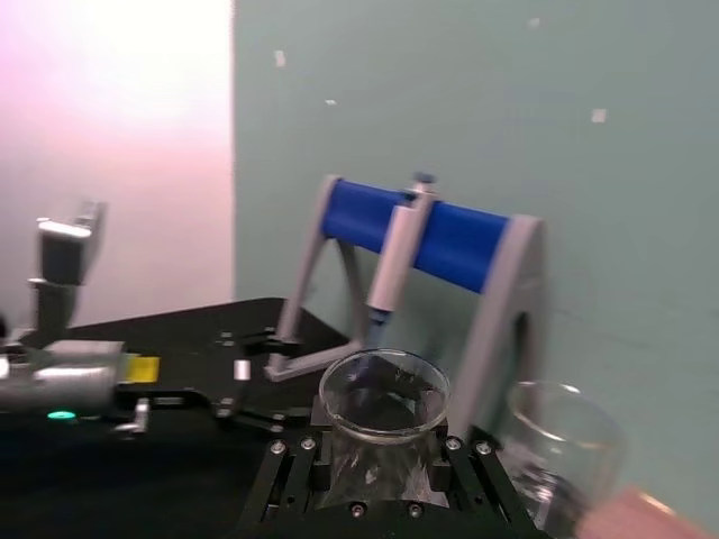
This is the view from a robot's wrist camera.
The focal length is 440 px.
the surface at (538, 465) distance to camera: 14 in
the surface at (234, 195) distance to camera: 41 in
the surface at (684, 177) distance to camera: 13 in
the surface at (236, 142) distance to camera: 39 in
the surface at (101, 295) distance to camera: 38 in
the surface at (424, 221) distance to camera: 17 in
